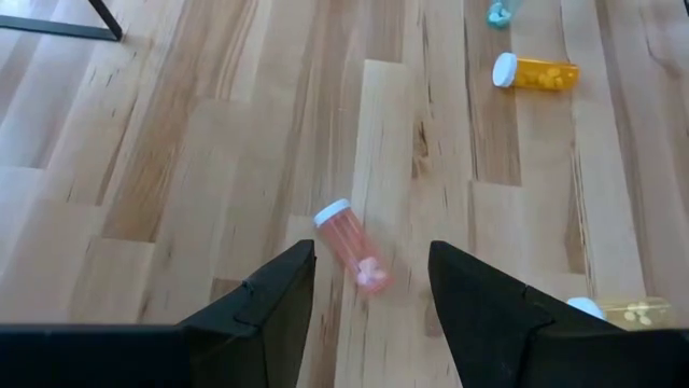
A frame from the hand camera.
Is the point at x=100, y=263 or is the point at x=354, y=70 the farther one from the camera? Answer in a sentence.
Ranking the point at x=100, y=263 and the point at x=354, y=70 by depth, the farther comes out as the point at x=354, y=70.

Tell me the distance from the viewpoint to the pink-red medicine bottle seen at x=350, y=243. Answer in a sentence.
The z-distance from the camera to the pink-red medicine bottle seen at x=350, y=243 is 245 millimeters.

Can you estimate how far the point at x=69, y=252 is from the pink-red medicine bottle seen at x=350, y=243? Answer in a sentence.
The distance separating the pink-red medicine bottle seen at x=350, y=243 and the point at x=69, y=252 is roughly 190 millimeters.

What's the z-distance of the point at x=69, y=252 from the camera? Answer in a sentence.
The camera sees the point at x=69, y=252 at a depth of 232 millimeters.

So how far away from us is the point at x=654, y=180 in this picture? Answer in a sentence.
The point at x=654, y=180 has a depth from the camera of 277 millimeters.

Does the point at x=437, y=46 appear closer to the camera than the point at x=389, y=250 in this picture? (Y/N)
N

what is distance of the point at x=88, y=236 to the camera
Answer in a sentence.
Relative to the camera, the point at x=88, y=236 sits at a depth of 236 millimeters.

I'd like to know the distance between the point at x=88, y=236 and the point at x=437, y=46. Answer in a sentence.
The distance from the point at x=88, y=236 to the point at x=437, y=46 is 309 millimeters.

